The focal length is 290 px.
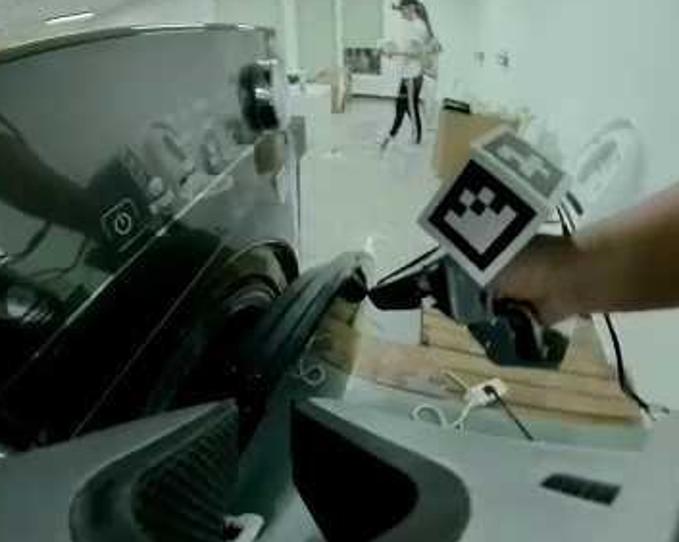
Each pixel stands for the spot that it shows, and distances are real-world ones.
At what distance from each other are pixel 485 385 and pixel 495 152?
0.966m

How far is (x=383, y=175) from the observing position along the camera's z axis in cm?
265.5

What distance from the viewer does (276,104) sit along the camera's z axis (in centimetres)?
22.0

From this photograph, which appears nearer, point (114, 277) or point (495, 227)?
point (114, 277)

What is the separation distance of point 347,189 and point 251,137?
2.271 meters

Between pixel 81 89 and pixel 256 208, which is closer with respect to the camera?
pixel 81 89

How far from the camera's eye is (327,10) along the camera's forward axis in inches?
160.06

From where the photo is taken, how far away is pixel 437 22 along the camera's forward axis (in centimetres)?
385.0

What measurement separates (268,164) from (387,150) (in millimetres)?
3215

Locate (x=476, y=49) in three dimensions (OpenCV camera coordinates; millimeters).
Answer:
(2370, -3425, 3941)

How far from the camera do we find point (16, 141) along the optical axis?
5.0 centimetres

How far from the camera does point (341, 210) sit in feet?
7.064

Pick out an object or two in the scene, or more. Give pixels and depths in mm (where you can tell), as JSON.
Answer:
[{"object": "dark washing machine", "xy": [25, 277], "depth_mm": 61}, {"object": "wooden pallet", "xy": [541, 379]}]

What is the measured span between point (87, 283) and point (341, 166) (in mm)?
2852

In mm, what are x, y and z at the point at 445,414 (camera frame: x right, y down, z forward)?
(327, 418, 831)

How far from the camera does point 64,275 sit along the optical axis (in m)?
0.084

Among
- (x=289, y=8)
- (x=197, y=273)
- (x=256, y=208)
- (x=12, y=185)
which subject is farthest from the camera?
(x=289, y=8)

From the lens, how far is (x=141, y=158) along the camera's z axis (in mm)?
110
